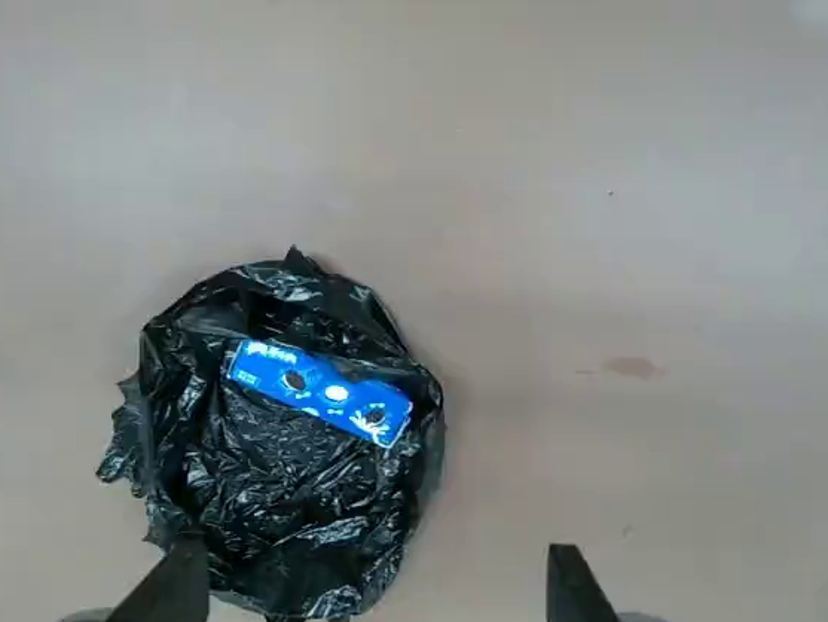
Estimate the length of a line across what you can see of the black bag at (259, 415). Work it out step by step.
True span: about 34.0 cm
Edge pixels: (146, 323), (409, 537)
Span in pixels = sqrt((409 - 146)^2 + (537 - 323)^2) = 339 px
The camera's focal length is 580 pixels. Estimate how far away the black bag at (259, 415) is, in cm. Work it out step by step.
Distance from the camera = focal length * true span / span in pixels = 580 * 34.0 / 339 = 58.2 cm
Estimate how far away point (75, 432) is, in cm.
60.6
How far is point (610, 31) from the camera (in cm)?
56.6
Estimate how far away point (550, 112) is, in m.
0.579
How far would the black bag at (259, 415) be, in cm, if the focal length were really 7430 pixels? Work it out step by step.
Distance from the camera = focal length * true span / span in pixels = 7430 * 34.0 / 339 = 745.2 cm
